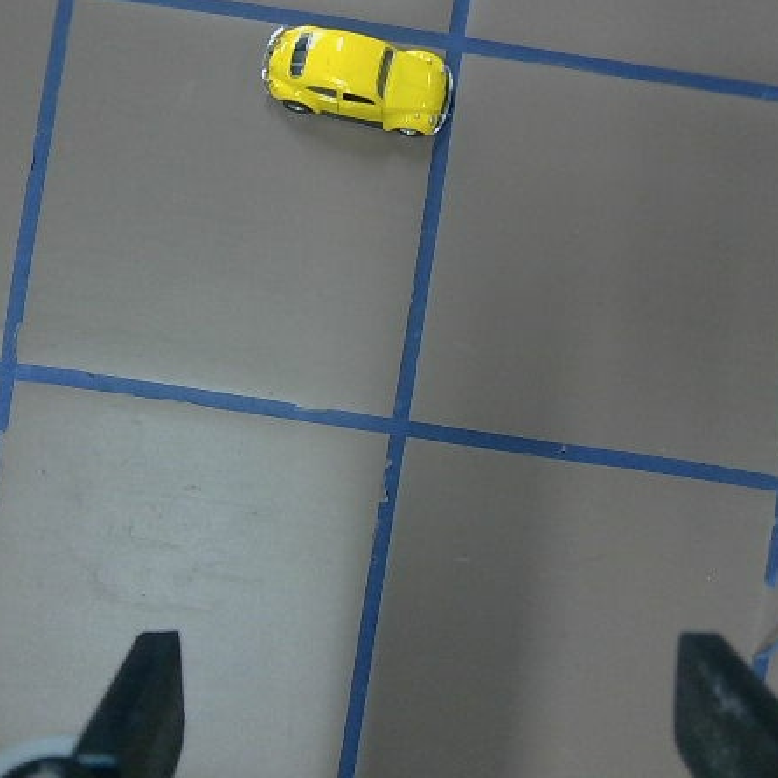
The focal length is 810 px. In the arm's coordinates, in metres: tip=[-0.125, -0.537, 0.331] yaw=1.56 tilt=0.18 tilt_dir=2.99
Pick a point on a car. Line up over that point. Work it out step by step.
Car: at (317, 70)
Going straight down, the gripper lands at: (371, 491)
Error right in the image ≈ -0.028 m
Error up in the image ≈ 0.242 m
Image right, in the arm's axes = (cos(yaw), sin(yaw)) = (cos(1.56), sin(1.56)) = (0.011, 1.000)
Image up, in the arm's axes = (-sin(yaw), cos(yaw)) = (-1.000, 0.011)
Move = error right · image right + error up · image up = -0.028 · (0.011, 1.000) + 0.242 · (-1.000, 0.011) = (-0.242, -0.025) m
New position = tip + move = (-0.125, -0.537) + (-0.242, -0.025) = (-0.367, -0.562) m
Length of the move = √((-0.242)² + (-0.025)²) = 0.243 m
Lined up to begin with (within 0.02 m)? 0.243 ≥ 0.02, so no
